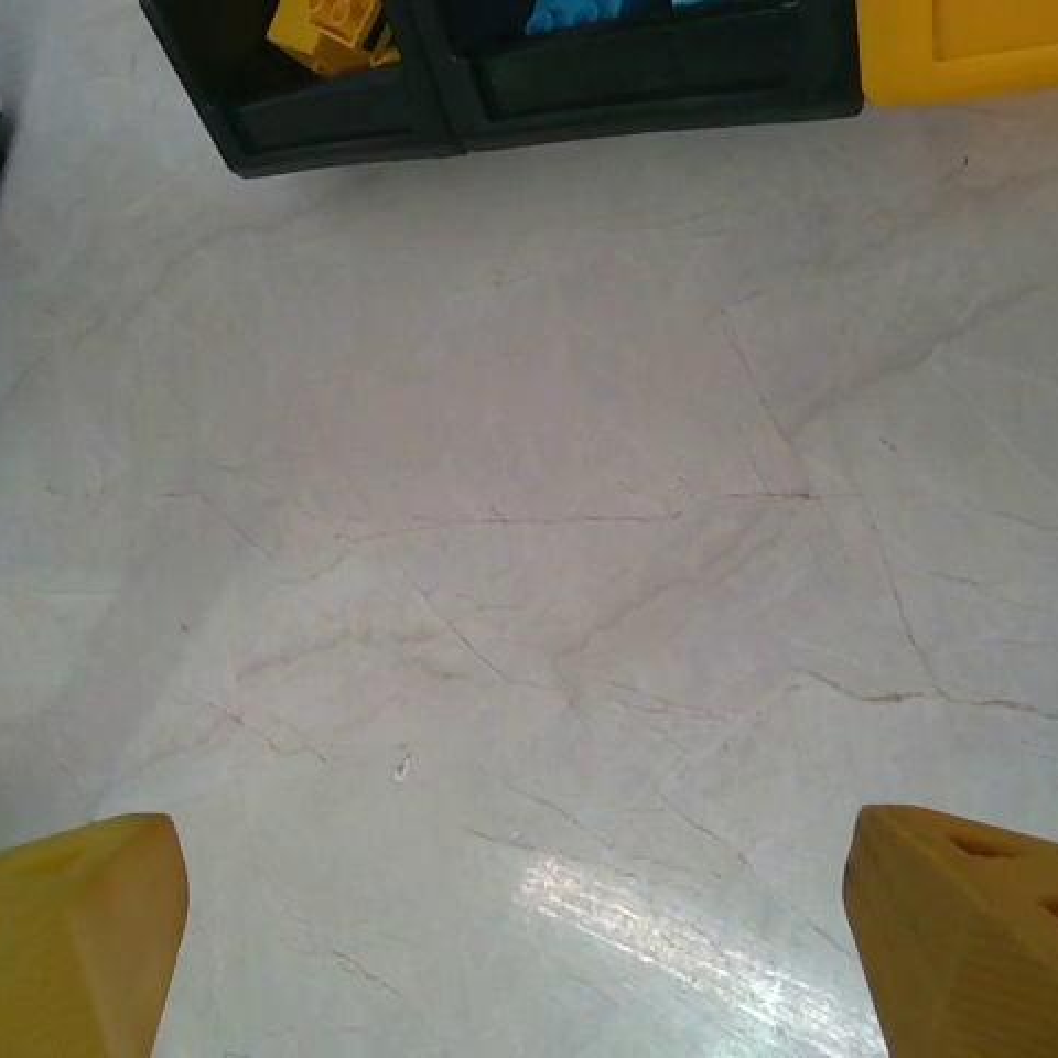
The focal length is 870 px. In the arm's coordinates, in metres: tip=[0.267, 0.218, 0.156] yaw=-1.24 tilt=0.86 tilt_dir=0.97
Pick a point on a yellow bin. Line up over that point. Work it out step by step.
Yellow bin: at (929, 49)
Spot straight below the gripper: (851, 765)
Error right in the image ≈ 0.040 m
Error up in the image ≈ 0.149 m
Image right, in the arm's axes = (cos(yaw), sin(yaw)) = (cos(-1.24), sin(-1.24)) = (0.325, -0.946)
Image up, in the arm's axes = (-sin(yaw), cos(yaw)) = (0.946, 0.325)
Move = error right × image right + error up × image up = 0.040 × (0.325, -0.946) + 0.149 × (0.946, 0.325) = (0.154, 0.011) m
Goal = tip + move = (0.267, 0.218) + (0.154, 0.011) = (0.421, 0.229) m
Distance to move = √(0.154² + 0.011²) = 0.154 m
Lined up to begin with (within 0.02 m)? 0.154 ≥ 0.02, so no
